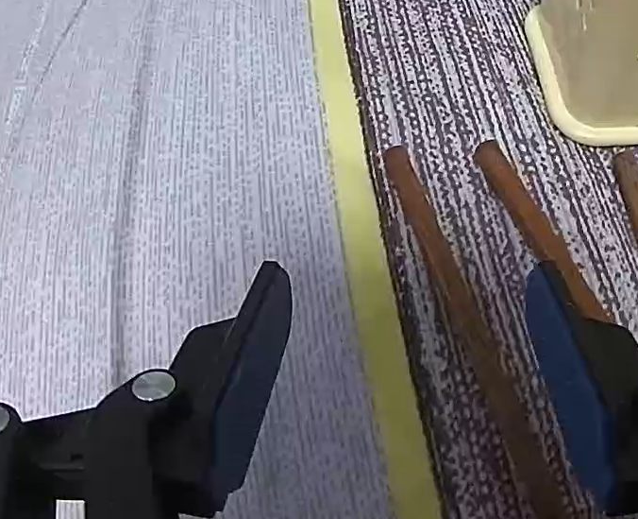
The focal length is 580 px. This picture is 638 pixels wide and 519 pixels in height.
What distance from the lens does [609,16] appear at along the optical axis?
0.12m

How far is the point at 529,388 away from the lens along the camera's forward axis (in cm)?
13.4

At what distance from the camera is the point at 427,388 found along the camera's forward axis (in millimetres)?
137

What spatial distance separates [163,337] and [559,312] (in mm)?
96

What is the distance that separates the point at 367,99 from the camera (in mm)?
173

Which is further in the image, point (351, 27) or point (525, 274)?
point (351, 27)

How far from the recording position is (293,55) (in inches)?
7.18

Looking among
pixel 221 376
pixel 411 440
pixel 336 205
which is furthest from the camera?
pixel 336 205

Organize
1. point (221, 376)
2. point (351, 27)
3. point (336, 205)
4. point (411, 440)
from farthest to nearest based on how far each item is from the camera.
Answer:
point (351, 27) → point (336, 205) → point (411, 440) → point (221, 376)

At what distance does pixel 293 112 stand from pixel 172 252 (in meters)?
0.06

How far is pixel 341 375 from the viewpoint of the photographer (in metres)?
0.14

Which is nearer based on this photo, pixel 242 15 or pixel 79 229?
pixel 79 229

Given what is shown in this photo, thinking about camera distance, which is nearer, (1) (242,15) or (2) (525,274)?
(2) (525,274)

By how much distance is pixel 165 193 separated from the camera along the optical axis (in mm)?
164

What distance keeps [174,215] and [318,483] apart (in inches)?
3.20

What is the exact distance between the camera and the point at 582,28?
0.14 m

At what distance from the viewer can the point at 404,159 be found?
162 millimetres

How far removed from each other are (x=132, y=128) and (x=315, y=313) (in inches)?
3.28

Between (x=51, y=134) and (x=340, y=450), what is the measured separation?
0.434 ft

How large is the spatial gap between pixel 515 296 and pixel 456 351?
0.071 feet

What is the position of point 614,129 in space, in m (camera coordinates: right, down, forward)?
(0.090, -0.037, 0.158)

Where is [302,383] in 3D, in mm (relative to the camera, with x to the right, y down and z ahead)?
(-5, 30, 140)

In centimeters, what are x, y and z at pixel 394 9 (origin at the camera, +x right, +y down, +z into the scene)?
(2.6, -8.7, 19.0)
